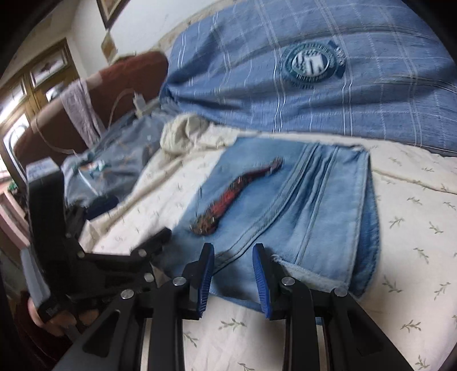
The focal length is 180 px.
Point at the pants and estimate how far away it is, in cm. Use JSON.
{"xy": [300, 217], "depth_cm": 13.5}
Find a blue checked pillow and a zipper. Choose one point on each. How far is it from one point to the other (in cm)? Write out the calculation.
Blue checked pillow: pixel (314, 86), depth ≈ 28.0 cm
Zipper: pixel (222, 204), depth ≈ 16.5 cm
Gap across the image ≈ 30.5 cm
Depth gap = 28.0 - 16.5 = 11.5 cm
Total distance = √(gap across the image² + depth gap²) = √(30.5² + 11.5²) = 32.6 cm
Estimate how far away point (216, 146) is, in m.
0.403
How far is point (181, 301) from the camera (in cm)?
7.0
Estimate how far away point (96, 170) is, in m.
0.365
